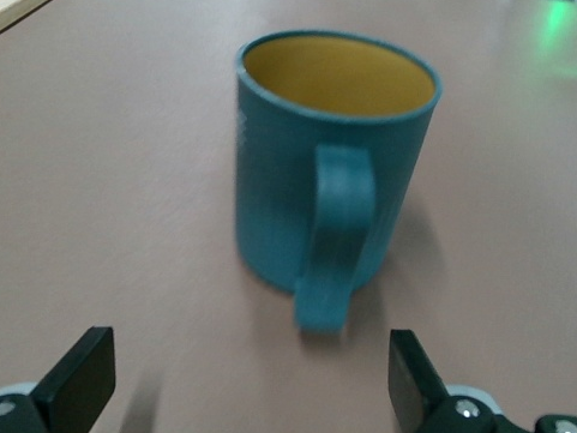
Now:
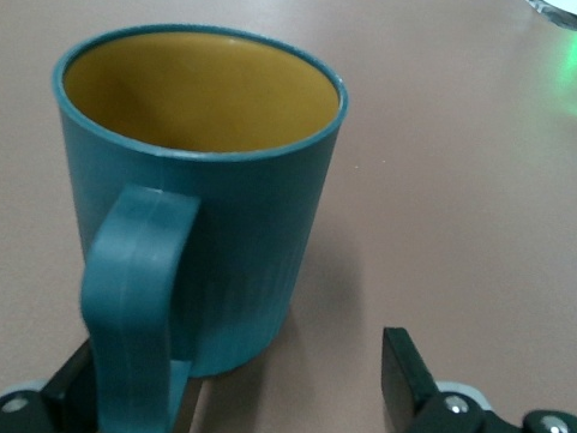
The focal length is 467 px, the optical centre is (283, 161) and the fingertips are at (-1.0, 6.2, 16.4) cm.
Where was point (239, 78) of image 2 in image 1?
[355, 67]
